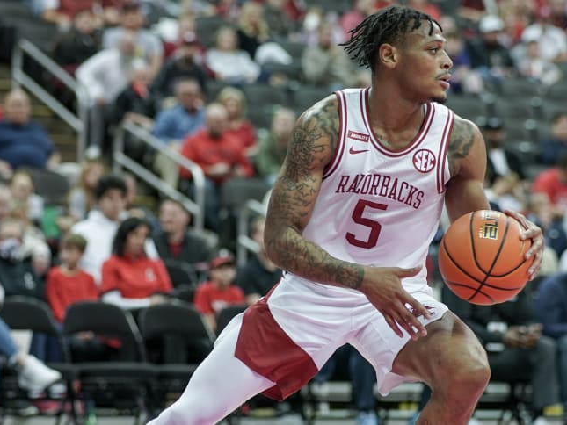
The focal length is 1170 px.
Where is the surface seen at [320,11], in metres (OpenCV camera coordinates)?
(0.52, -2.84, 16.61)

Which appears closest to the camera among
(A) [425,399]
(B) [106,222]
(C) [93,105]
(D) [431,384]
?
(D) [431,384]

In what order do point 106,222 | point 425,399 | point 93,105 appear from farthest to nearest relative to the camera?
point 93,105 → point 106,222 → point 425,399

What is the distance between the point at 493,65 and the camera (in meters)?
17.6

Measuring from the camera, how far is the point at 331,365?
9.30 m

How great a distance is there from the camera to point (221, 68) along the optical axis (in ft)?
48.1

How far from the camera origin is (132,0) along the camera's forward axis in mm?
14356

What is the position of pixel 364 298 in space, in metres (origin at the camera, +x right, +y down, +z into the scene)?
(0.34, 0.37, 5.01)

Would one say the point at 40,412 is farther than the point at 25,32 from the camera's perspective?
No

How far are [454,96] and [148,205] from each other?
4.85 metres

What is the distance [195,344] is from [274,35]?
804 centimetres

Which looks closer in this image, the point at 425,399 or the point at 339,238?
the point at 339,238

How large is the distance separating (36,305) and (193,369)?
1265 millimetres

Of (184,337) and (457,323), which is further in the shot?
(184,337)

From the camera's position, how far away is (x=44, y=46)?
1378 cm

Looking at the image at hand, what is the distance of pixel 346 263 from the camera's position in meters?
4.65

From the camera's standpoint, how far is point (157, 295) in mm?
9522

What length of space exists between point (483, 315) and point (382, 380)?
14.5 feet

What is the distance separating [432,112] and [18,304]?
466 cm

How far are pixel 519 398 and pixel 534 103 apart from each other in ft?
25.2

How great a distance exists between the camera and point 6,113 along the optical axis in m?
11.9

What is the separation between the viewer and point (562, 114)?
47.9ft

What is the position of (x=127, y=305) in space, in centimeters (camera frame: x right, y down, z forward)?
(-126, 75, 947)
